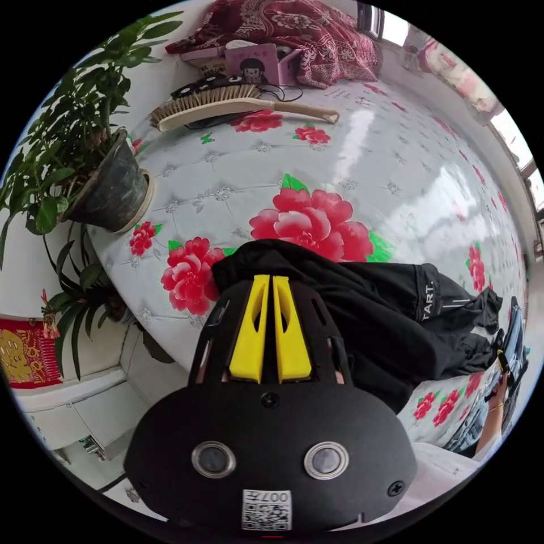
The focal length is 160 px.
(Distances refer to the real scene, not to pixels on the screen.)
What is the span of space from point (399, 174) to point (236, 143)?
397mm

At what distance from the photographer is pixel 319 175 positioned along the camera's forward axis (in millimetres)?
265

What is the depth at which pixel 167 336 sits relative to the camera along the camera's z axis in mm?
239

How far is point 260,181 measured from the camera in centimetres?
26.9

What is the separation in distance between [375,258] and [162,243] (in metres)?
0.395

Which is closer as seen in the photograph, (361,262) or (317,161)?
(361,262)

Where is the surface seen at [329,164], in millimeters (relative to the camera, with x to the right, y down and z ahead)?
(116, -231, 269)

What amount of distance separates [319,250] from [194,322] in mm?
237

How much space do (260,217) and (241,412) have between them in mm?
264

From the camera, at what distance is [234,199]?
26.8 cm

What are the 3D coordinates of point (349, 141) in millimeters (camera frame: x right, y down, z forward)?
(188, -330, 278)

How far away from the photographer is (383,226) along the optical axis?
0.810 ft

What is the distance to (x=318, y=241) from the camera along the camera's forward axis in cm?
24.9

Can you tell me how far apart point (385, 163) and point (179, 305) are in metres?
0.536

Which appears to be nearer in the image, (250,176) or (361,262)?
(361,262)

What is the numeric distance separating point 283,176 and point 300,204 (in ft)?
0.230

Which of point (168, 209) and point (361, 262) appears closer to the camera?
point (361, 262)

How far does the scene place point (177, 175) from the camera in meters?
0.289

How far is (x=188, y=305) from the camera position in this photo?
24.4 cm

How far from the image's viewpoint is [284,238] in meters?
0.252

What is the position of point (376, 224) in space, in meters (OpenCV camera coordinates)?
(0.190, -0.096, 0.248)
